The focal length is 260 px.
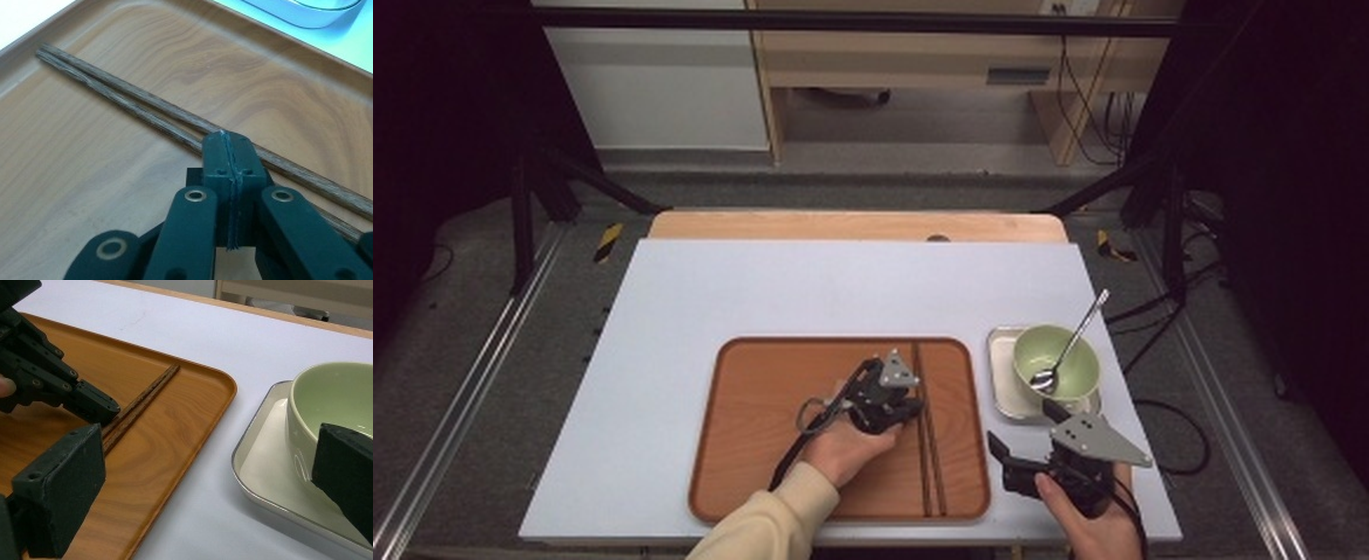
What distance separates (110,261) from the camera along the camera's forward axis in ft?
0.17

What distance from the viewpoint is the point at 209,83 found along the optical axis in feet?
0.44

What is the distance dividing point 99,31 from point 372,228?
0.546 ft

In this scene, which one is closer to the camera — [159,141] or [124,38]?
[159,141]

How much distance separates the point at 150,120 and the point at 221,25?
76 mm

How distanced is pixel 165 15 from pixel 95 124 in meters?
0.08

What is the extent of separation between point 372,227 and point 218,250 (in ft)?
0.22

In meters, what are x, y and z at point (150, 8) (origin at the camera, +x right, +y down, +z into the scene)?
(-0.022, -0.082, 0.162)

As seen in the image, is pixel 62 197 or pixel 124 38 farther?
pixel 124 38

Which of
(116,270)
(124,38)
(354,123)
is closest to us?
(116,270)

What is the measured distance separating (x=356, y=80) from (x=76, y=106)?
14.2cm

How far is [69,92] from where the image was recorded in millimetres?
129

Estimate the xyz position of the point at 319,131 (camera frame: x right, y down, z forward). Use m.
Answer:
(0.065, -0.004, 0.125)

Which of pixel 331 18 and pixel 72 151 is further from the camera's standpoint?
pixel 331 18

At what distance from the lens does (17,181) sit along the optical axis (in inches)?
4.26

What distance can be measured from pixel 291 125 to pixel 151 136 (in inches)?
2.65

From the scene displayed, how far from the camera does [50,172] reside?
11.0 cm

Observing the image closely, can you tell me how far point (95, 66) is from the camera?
0.452 ft

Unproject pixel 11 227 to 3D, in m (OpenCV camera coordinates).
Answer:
(-0.065, 0.033, 0.100)

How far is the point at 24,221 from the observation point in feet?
0.33

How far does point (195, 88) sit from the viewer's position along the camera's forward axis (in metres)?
0.13

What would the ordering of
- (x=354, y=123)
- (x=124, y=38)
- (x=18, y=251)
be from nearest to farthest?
(x=18, y=251) → (x=354, y=123) → (x=124, y=38)

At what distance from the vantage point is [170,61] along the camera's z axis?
0.14 m
